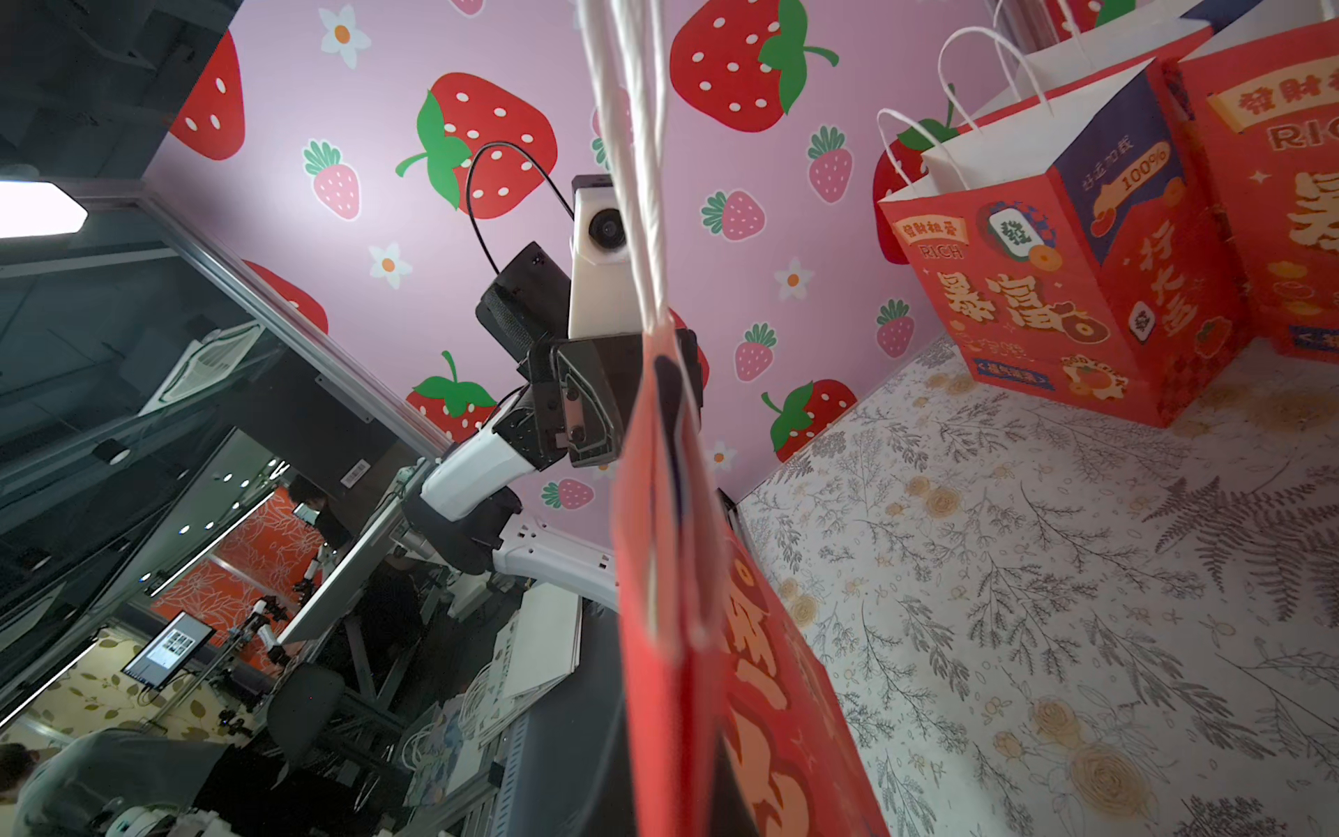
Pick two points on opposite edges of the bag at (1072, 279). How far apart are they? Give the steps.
Actual size ~ 29.0 cm
Edges: (1011, 115), (1123, 417)
Apparent size = sqrt((1123 - 1011)**2 + (417 - 115)**2) = 322 px
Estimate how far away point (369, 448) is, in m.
0.89
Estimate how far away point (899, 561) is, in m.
0.53
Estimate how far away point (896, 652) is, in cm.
46.9
